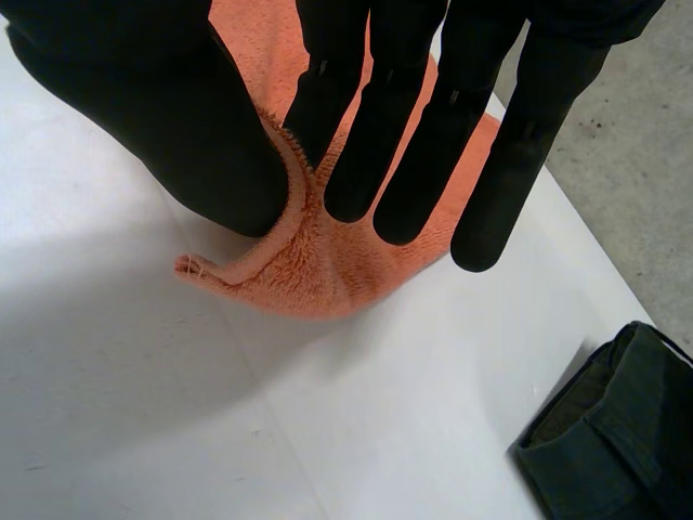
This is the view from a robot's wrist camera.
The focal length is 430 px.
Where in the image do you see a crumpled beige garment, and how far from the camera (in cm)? No crumpled beige garment visible
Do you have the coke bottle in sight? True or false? False
